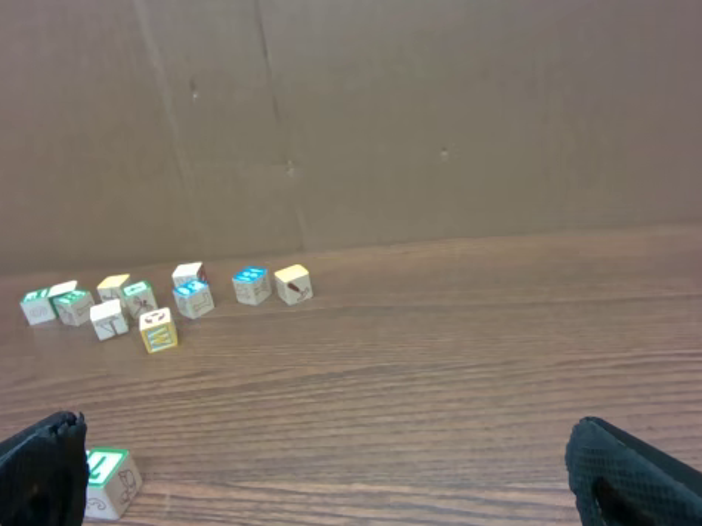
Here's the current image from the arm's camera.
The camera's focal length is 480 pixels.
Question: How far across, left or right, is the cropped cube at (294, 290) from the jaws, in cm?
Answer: left: 5.0 cm

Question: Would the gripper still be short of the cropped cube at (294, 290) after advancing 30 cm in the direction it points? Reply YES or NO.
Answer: YES

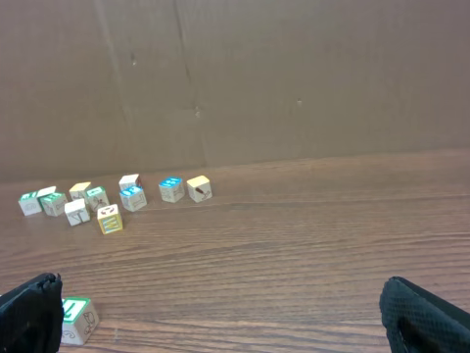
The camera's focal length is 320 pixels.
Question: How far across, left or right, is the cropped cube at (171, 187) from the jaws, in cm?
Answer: left: 9.8 cm

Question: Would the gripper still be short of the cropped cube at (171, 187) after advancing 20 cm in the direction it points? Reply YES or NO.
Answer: YES

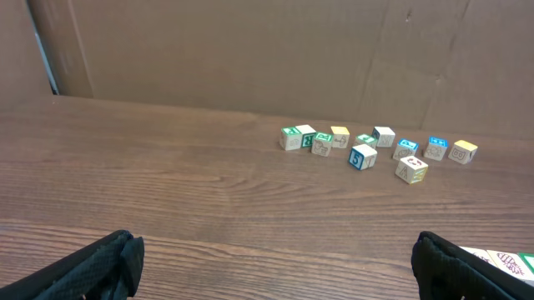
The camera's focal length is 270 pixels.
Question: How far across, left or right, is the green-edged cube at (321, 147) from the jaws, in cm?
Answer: right: 9.2 cm

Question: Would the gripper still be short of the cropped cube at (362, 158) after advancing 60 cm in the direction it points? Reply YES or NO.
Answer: NO

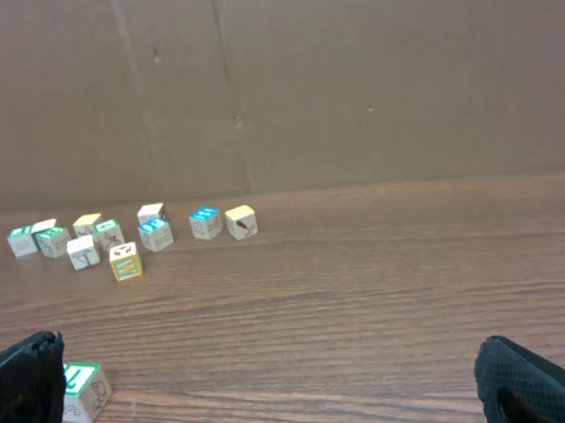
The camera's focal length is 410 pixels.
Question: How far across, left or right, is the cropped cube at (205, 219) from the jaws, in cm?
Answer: left: 9.8 cm

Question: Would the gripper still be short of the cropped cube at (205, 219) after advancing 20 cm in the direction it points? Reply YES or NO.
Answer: YES

